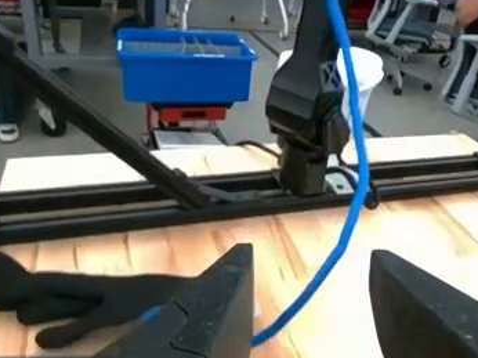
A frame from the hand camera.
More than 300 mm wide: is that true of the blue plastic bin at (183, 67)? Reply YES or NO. YES
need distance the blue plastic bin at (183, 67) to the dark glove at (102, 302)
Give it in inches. roughly 61.3 in
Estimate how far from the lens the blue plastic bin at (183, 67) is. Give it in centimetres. The depth is 179.3 cm.
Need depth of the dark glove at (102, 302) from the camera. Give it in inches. It's about 14.4 in away.
